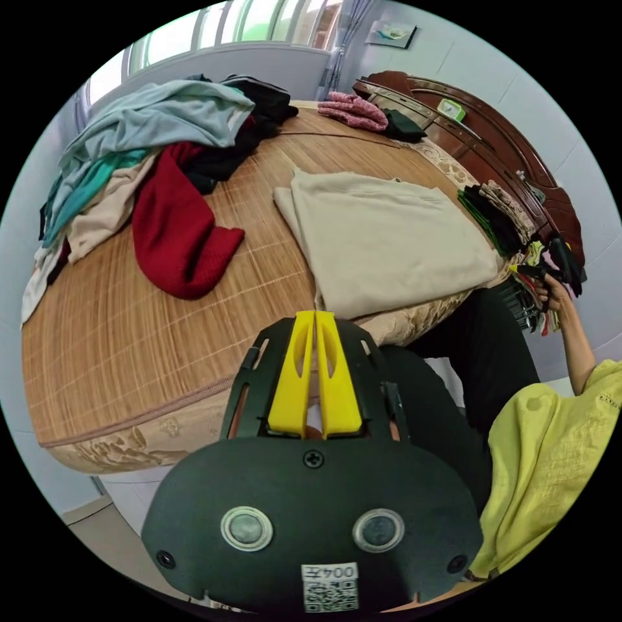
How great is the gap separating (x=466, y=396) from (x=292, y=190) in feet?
2.332

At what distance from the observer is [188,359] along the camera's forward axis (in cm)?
22.8

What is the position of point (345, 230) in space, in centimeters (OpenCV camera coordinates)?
(6.1, -16.4, 32.0)

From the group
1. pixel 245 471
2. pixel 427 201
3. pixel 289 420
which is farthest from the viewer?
pixel 427 201

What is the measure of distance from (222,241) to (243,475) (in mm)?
339

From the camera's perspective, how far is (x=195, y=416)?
0.207 m

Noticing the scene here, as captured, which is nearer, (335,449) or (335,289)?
(335,449)

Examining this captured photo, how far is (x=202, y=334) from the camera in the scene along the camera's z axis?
9.63 inches

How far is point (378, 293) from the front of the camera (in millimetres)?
279

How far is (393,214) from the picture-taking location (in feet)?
1.236

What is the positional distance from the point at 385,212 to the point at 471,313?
1.291ft

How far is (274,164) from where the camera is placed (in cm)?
42.5

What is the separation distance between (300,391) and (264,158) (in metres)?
0.657

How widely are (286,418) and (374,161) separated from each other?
2.834ft

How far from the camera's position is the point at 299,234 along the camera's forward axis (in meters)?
0.310

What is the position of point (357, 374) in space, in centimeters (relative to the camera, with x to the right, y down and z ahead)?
(2.1, 2.6, 8.0)

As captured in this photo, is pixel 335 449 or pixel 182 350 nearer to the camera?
pixel 335 449

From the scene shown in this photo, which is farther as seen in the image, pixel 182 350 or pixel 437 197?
pixel 437 197

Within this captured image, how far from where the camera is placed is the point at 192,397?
0.212m

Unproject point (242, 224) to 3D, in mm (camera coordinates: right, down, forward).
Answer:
(-142, -188, 326)

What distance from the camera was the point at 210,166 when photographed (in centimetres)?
33.3

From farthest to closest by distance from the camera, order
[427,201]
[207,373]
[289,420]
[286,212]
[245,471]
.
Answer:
[427,201], [286,212], [207,373], [289,420], [245,471]

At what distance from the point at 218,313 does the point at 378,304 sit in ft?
0.834
